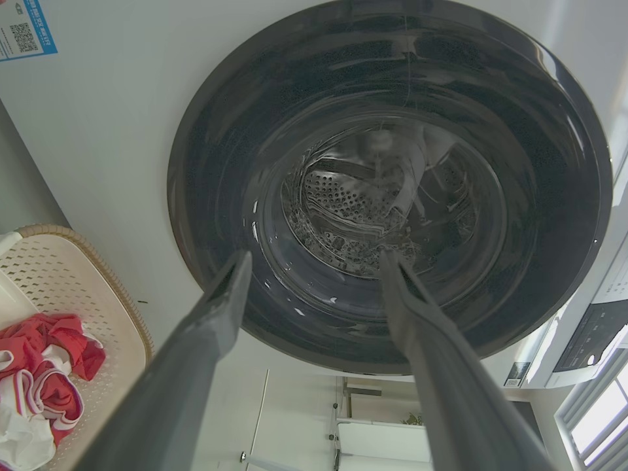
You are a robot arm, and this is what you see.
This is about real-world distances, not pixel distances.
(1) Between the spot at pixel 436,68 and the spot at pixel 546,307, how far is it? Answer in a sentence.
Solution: They're about 30.7 centimetres apart.
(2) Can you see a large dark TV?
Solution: no
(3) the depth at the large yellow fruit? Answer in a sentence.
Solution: I can't spot any large yellow fruit.
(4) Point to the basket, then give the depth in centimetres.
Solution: 89,288, 41.9 centimetres
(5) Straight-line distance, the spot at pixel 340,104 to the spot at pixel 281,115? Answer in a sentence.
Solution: The distance is about 5.8 centimetres.
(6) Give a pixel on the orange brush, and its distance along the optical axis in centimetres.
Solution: I don't see an orange brush.
